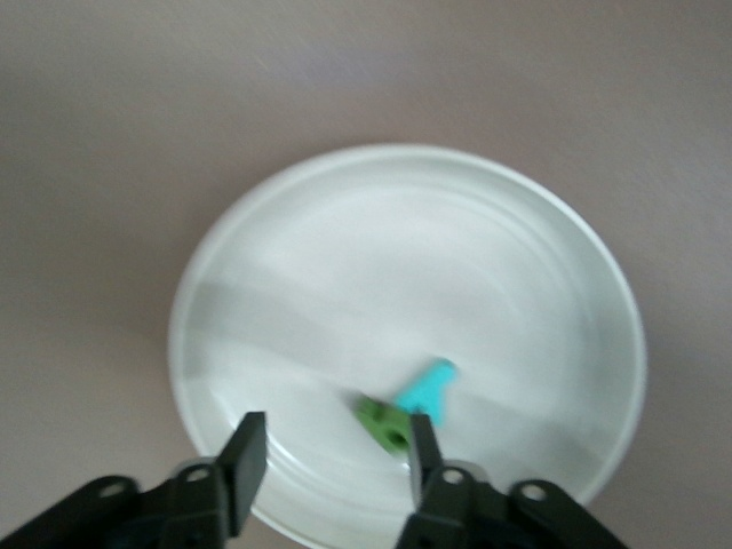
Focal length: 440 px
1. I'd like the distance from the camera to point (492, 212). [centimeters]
18
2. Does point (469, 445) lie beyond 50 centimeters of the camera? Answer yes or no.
no
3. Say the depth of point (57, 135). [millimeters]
198
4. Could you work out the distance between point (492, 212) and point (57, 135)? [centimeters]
20
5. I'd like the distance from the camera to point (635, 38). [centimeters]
17
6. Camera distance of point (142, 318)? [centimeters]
22
